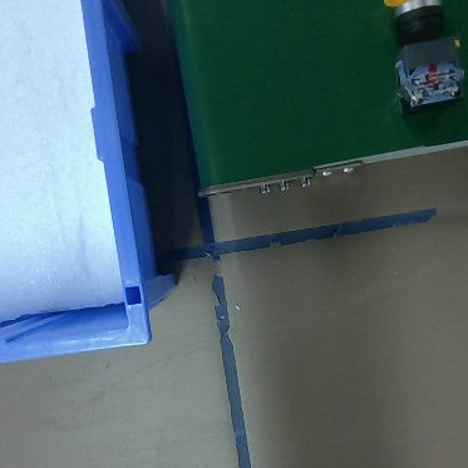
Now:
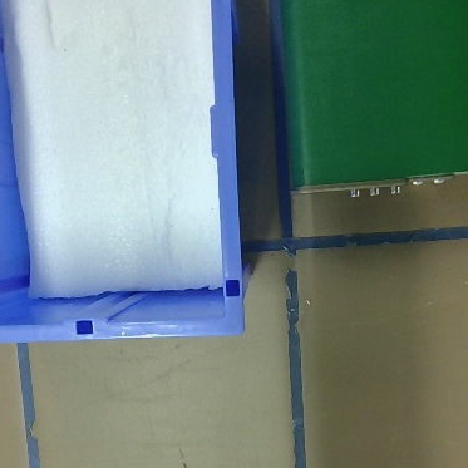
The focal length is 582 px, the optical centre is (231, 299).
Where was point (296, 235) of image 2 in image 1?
[218, 239]
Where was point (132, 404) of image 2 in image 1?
[66, 431]
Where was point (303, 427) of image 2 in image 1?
[245, 438]
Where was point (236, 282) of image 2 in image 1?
[136, 289]
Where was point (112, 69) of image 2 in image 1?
[9, 86]
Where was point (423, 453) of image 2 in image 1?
[372, 454]
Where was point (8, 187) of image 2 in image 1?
out of view
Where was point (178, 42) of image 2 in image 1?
[74, 53]
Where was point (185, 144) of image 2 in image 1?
[90, 156]
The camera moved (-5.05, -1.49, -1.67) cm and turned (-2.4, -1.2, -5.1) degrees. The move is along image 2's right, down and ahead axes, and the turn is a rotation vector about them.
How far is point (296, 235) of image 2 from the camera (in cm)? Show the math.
Match in image 1: (218, 239)
Lens distortion: small
Without the rotation = (218, 239) rotated by (2.4, 1.2, 5.1) degrees = (237, 214)
Shift in x = 237 - 296 = -59 px
Pixels from centre = 237 - 231 = 6 px
Depth = (focal length * move right - pixels from centre * move ahead) / shift = (582 * (-5.05) - 6 * (-1.67)) / (-59) = (-2939.1 - (-10.02)) / (-59) = -2929.08 / (-59) = 49.6 cm
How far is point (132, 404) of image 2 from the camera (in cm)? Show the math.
Match in image 1: (66, 431)
Lens distortion: small
Without the rotation = (66, 431) rotated by (2.4, 1.2, 5.1) degrees = (71, 391)
Shift in x = 71 - 132 = -61 px
Pixels from centre = 71 - 231 = -160 px
Depth = (focal length * move right - pixels from centre * move ahead) / shift = (582 * (-5.05) - (-160) * (-1.67)) / (-61) = (-2939.1 - 267.2) / (-61) = -3206.3 / (-61) = 52.6 cm
